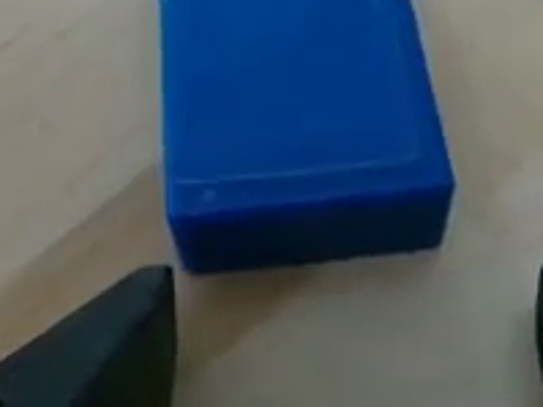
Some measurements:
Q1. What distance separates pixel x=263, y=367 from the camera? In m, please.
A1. around 0.108 m

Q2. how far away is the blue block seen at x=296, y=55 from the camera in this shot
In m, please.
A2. around 0.113 m

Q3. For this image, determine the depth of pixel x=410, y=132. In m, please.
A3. around 0.105 m

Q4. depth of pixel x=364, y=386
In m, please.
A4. around 0.107 m

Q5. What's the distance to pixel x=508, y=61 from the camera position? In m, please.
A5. around 0.128 m

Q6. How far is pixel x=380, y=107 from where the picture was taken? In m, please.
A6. around 0.107 m

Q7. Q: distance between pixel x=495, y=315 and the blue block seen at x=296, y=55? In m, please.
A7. around 0.041 m

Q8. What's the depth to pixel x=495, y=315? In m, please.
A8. around 0.110 m

